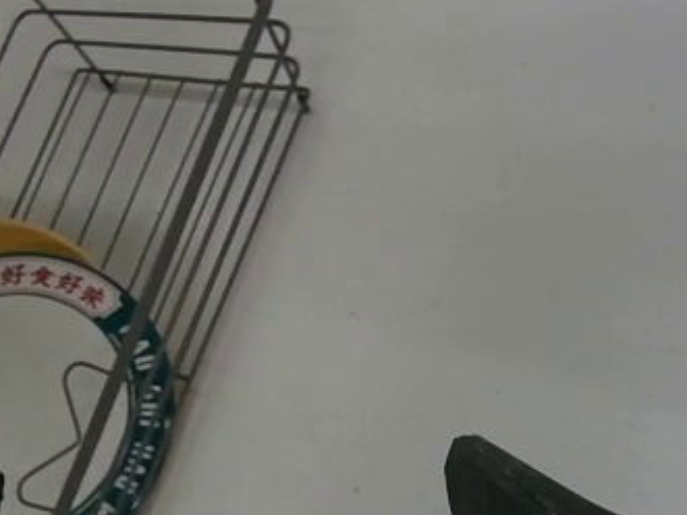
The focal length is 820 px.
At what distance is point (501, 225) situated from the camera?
454 mm

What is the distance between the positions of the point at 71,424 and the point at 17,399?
33 mm

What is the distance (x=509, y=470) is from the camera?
122 mm

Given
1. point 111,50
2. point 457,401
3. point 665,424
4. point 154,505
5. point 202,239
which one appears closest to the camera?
point 665,424

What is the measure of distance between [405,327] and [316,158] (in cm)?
12.9

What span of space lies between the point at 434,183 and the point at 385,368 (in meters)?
0.110

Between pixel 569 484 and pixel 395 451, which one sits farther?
pixel 395 451

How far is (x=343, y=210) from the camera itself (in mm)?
495

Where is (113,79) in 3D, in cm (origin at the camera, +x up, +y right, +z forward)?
(13.2, -17.3, 61.5)

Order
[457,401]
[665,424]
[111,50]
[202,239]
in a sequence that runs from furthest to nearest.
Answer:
[111,50] > [202,239] > [457,401] > [665,424]

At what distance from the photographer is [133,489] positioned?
0.455 meters

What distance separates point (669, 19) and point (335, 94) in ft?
0.621

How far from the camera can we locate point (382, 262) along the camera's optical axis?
47.2 cm

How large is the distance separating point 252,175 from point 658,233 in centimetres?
24.0

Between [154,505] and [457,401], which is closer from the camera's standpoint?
[457,401]

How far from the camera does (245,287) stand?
1.645ft

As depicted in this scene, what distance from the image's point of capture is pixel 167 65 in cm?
59.8

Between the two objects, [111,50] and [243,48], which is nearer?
[243,48]

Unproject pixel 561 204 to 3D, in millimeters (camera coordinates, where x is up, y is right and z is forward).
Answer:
(26, 112, 445)

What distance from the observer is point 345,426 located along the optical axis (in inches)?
17.35

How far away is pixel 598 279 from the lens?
1.386 ft

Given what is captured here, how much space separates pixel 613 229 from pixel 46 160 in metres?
0.403

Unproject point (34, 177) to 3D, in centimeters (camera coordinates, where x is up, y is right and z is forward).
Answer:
(6.1, -23.3, 60.6)
